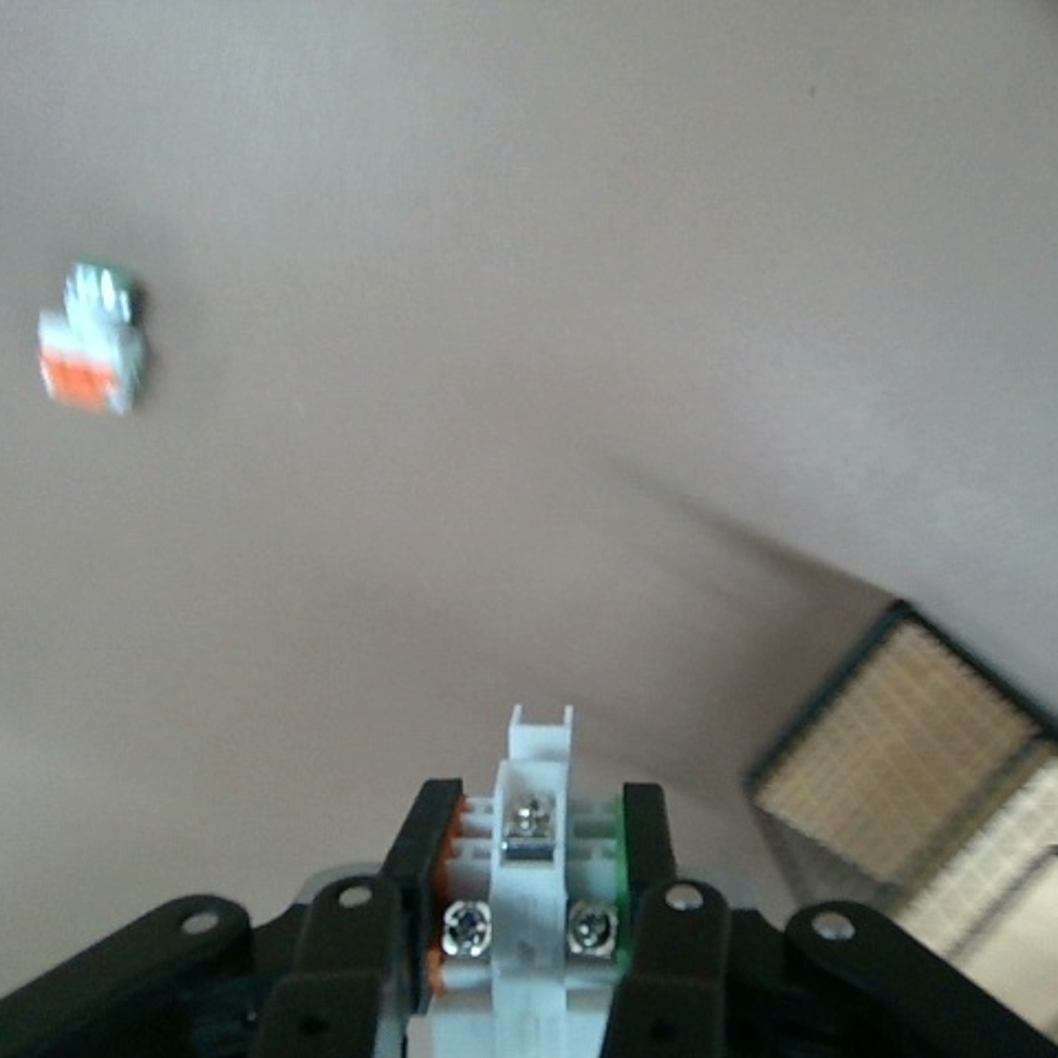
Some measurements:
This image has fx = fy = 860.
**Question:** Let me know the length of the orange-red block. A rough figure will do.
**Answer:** 3 inches

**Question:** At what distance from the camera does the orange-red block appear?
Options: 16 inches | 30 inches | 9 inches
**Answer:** 16 inches

